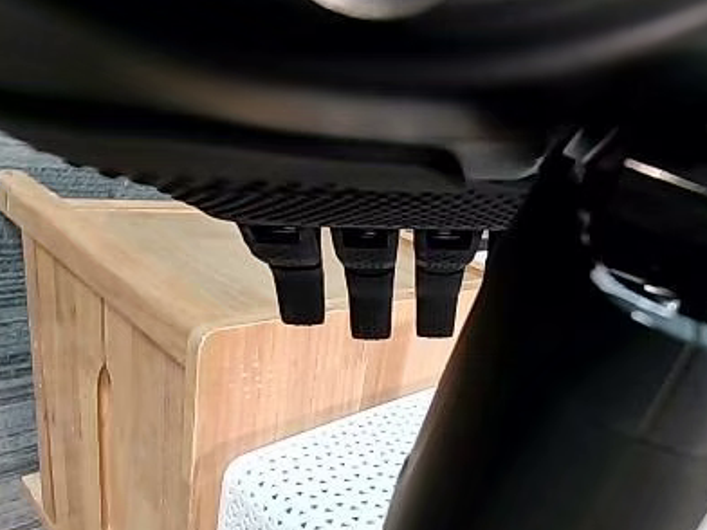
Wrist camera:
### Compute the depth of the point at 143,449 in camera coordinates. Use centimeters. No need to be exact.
About 45 cm

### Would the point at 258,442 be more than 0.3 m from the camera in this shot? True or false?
True

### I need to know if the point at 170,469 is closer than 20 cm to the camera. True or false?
False

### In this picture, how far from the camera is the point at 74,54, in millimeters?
About 54 mm

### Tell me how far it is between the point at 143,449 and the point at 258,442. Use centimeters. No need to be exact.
About 10 cm

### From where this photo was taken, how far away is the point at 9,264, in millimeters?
About 683 mm

